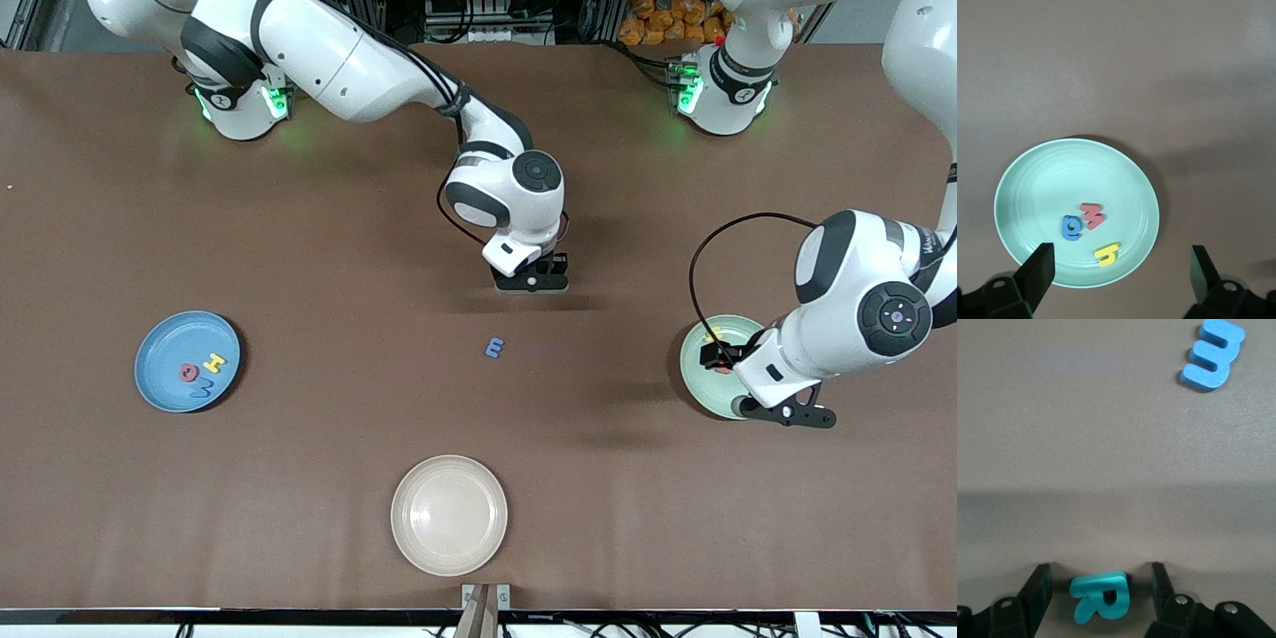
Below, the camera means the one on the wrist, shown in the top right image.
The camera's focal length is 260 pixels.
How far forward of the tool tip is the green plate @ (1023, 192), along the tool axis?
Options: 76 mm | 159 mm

159 mm

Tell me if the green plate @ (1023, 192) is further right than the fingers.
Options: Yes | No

No

